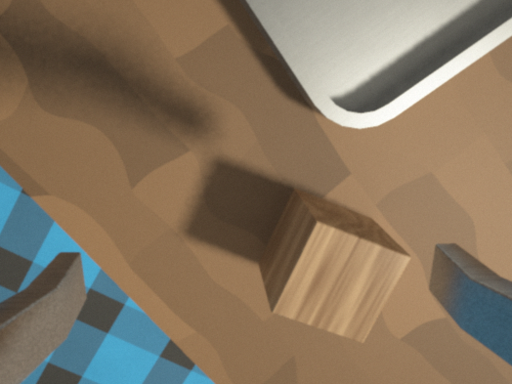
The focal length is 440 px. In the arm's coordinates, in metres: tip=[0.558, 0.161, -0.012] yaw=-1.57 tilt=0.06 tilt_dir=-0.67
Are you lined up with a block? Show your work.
Block: pixel (329, 267)
Going straight down, the gripper lands at: (238, 193)
Offset right in the picture ≈ 0.029 m
Offset up in the picture ≈ -0.016 m
Picture right, in the arm's axes = (cos(yaw), sin(yaw)) = (cos(-1.57), sin(-1.57)) = (0.001, -1.000)
Picture up, in the arm's axes = (-sin(yaw), cos(yaw)) = (1.000, 0.001)
Move = offset right × picture right + offset up × picture up = 0.029 × (0.001, -1.000) + (-0.016) × (1.000, 0.001) = (-0.016, -0.029) m
New position = tip + move = (0.558, 0.161) + (-0.016, -0.029) = (0.542, 0.132) m
Length of the move = √((-0.016)² + (-0.029)²) = 0.033 m
Lined up (within 0.02 m)? 0.033 ≥ 0.02, so no
